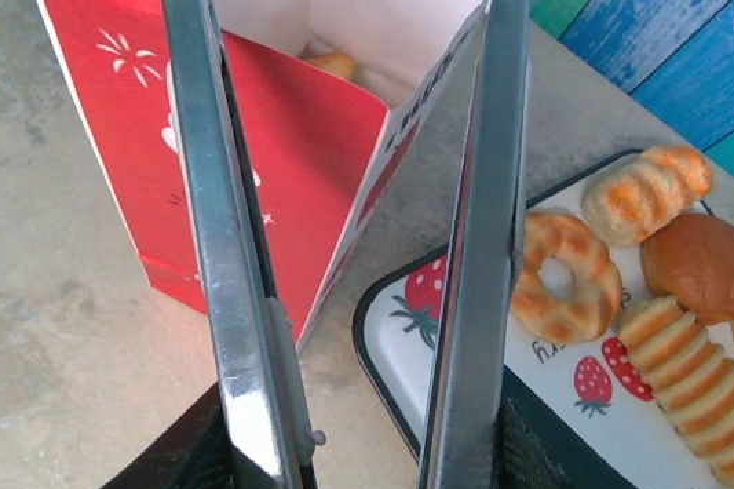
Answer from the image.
Determine whether the tray near x=628, y=433 must be displaced right or left in the image frame to align with the gripper. left
Is the straight-line distance from the robot's fingertips to the round brown bun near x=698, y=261 more than 300 mm? (yes/no) yes
Tell me if the round brown bun is up or down from the tray near x=628, y=433 in this photo. up
